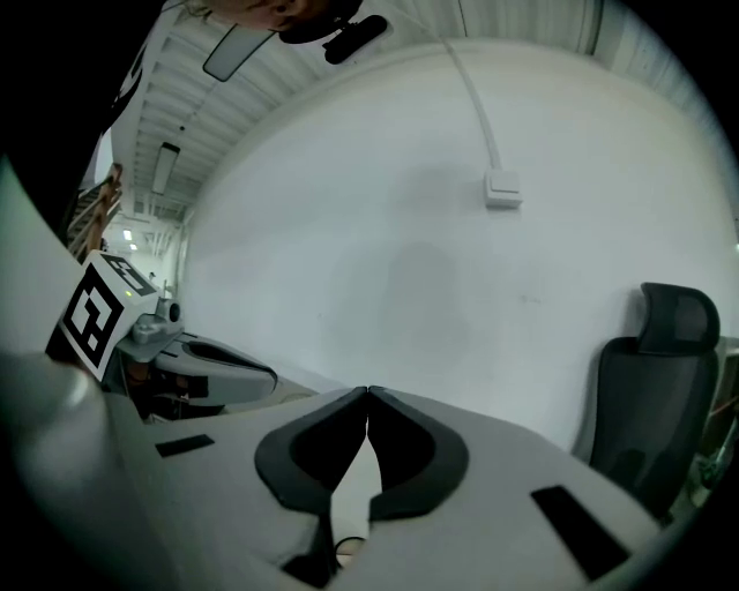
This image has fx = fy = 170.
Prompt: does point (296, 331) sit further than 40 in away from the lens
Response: no

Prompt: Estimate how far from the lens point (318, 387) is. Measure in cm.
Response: about 55.6 cm

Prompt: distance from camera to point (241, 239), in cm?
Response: about 84.5 cm

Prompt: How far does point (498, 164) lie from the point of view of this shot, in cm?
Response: about 34.1 cm

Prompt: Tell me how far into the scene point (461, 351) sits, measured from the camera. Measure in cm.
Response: about 38.5 cm

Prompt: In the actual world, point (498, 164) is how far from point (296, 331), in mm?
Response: about 839 mm

